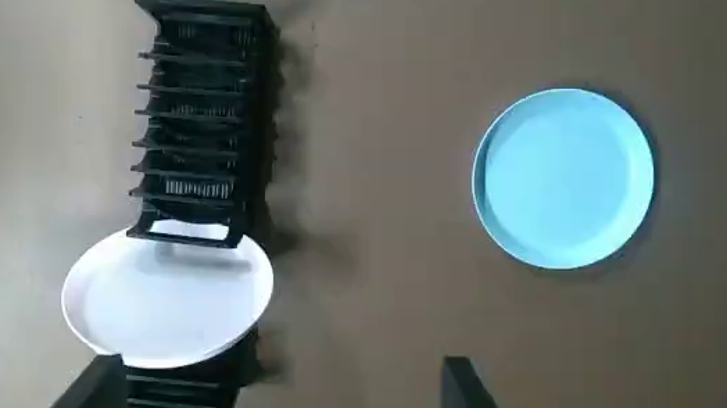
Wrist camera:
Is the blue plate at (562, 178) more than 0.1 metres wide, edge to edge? Yes
